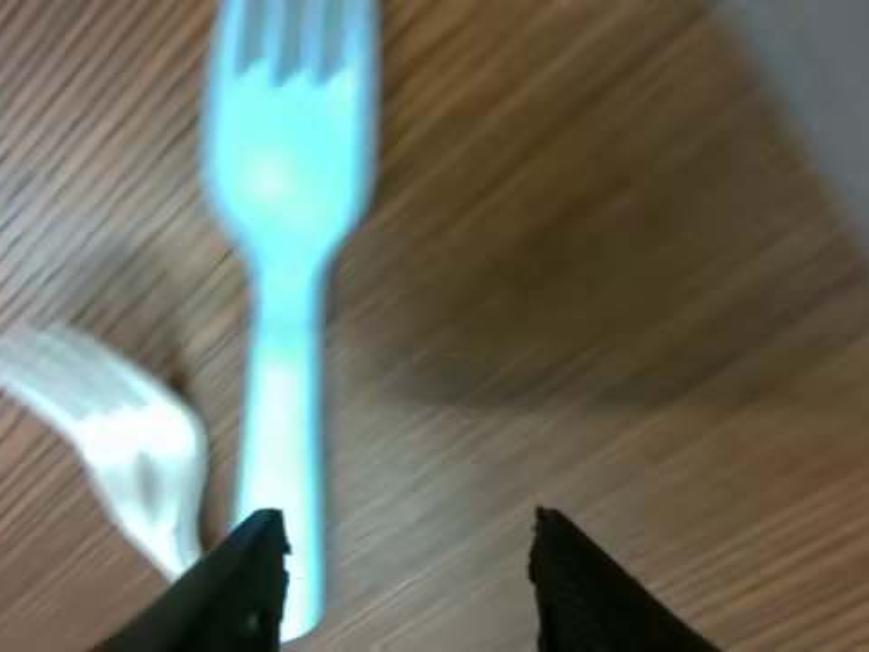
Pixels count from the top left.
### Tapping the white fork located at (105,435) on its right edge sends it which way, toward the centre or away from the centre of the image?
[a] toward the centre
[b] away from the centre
[b] away from the centre

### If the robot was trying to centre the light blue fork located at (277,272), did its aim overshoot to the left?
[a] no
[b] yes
[a] no

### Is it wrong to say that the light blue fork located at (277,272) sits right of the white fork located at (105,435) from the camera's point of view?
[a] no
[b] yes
[a] no

